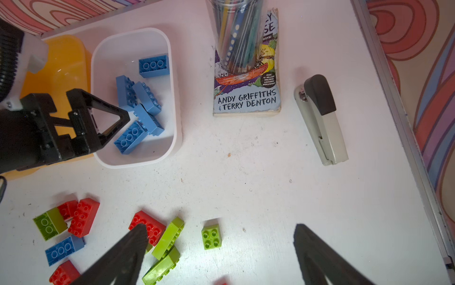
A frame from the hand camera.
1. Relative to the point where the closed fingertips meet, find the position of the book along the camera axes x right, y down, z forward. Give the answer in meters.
(0.054, -0.137, 0.218)
